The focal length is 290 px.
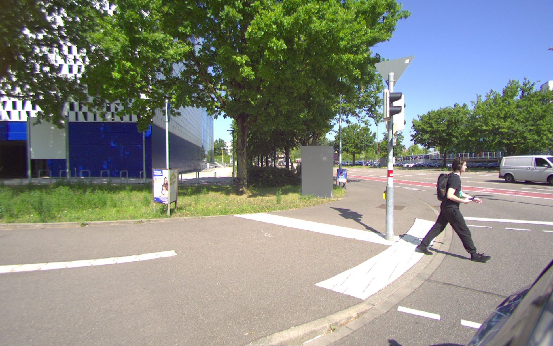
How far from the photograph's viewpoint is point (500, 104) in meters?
38.0

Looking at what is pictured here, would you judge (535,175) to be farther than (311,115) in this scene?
Yes

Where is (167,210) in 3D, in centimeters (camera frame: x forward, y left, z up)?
(824, 303, -114)

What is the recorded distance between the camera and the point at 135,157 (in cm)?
2497

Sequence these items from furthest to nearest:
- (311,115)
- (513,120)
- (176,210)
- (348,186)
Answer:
(513,120) → (348,186) → (311,115) → (176,210)

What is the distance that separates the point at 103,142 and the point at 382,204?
23.4 metres

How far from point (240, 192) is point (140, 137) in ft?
49.1

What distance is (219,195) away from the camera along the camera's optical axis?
14.3 m

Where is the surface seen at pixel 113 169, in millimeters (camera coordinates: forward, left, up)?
(24721, 13824, 16)

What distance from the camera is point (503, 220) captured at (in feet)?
27.2

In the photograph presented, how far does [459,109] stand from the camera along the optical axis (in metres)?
48.6

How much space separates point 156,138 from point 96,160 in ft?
17.1

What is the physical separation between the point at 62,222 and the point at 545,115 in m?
52.2

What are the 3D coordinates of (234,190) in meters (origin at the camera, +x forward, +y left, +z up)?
(14.49, 1.92, -1.01)

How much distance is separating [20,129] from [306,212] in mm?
26824

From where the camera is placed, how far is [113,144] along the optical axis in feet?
81.0

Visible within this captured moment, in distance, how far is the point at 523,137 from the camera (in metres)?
36.2

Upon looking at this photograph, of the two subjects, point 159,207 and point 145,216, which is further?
point 159,207

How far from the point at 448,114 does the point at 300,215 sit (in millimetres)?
50501

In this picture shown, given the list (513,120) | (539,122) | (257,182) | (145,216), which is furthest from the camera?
(539,122)

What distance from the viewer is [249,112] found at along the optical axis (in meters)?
12.3

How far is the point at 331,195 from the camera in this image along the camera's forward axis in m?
12.7

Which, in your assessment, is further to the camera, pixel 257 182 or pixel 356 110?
pixel 356 110
